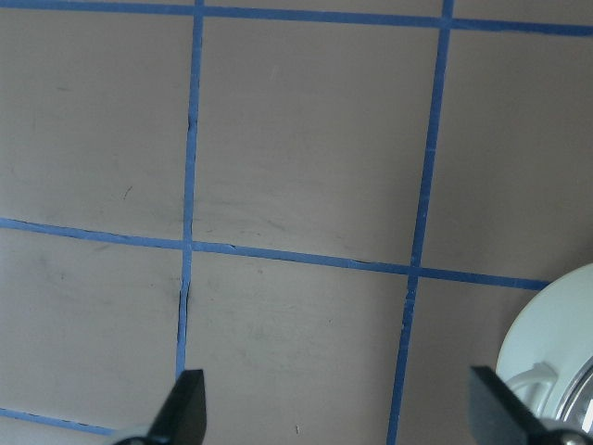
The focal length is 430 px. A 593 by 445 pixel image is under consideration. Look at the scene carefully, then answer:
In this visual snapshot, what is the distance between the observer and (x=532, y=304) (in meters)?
0.39

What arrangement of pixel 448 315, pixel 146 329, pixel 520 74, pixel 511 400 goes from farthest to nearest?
pixel 146 329 > pixel 448 315 > pixel 520 74 > pixel 511 400

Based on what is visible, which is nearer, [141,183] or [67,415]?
[141,183]

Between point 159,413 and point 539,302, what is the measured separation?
0.37 meters

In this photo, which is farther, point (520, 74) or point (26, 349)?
point (26, 349)

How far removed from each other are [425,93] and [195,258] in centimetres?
28.9

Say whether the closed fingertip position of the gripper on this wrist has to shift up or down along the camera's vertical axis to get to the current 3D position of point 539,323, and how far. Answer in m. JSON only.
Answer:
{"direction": "down", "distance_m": 0.028}

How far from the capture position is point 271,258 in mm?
453

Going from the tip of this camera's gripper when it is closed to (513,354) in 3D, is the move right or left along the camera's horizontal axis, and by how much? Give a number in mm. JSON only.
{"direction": "right", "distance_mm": 176}

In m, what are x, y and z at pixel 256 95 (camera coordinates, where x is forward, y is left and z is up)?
(0.432, 0.045, 0.128)

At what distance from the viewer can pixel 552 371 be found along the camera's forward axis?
0.32 meters

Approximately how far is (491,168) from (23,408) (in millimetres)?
603

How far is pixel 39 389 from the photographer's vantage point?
0.51 m

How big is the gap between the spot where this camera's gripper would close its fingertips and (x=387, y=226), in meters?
0.29

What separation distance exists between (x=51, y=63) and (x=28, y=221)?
0.579 feet

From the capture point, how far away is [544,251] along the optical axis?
41.5 cm

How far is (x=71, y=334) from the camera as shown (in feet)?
1.63

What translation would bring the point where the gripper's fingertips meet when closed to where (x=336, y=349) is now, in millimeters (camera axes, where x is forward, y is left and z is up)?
(296, -27, -77)

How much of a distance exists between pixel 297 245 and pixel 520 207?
22.1 cm

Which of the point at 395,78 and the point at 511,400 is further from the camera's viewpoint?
the point at 395,78

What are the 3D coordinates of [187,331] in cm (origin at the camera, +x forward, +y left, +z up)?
(47.7, 12.6, -12.2)

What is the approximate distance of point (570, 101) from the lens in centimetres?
39.4

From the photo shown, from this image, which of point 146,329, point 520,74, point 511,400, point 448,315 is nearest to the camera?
point 511,400

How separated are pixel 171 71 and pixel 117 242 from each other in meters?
0.19

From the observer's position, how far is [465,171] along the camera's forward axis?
41.5 cm

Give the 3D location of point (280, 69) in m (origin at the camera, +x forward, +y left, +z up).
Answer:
(0.425, 0.020, 0.151)

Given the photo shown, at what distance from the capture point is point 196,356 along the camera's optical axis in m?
0.48
